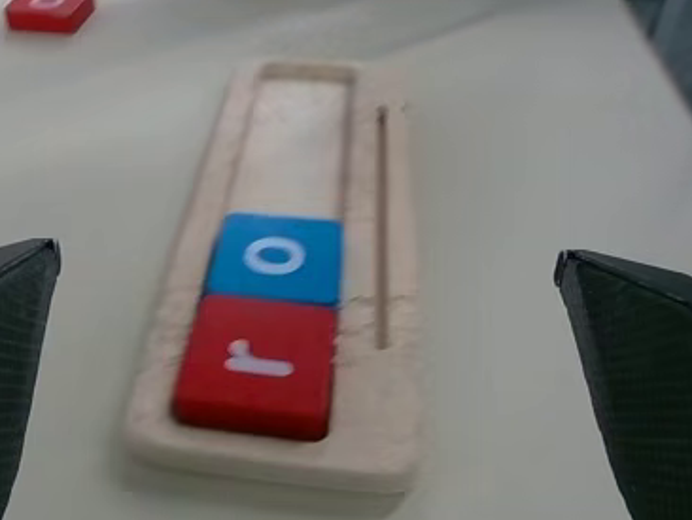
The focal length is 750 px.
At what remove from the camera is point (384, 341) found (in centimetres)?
16.4

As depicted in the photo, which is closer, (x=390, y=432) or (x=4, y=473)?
(x=4, y=473)

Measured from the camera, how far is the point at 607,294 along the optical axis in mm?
95

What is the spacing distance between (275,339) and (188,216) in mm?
56

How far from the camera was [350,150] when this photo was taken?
220 mm

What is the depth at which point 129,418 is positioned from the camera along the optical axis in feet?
0.475

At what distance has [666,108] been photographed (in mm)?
269

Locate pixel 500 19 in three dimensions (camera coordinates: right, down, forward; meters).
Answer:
(0.063, -0.100, 0.315)

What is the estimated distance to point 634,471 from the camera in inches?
3.48

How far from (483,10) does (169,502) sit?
0.251 meters

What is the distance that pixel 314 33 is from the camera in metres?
0.297

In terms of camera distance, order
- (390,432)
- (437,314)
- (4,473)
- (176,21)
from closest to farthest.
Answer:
(4,473), (390,432), (437,314), (176,21)

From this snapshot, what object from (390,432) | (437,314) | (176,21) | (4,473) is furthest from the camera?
(176,21)

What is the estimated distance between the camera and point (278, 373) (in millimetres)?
148

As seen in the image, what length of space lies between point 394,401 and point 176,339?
0.047 m

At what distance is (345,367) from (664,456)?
0.266 feet

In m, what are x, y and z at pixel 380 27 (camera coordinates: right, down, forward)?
(0.014, -0.095, 0.303)

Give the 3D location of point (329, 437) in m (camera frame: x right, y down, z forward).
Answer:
(-0.003, 0.034, 0.144)

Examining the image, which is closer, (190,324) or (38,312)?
(38,312)

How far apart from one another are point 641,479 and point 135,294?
131mm

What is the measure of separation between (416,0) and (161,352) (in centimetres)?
22.6

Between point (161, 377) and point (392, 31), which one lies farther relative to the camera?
point (392, 31)

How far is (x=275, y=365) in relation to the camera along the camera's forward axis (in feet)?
0.489
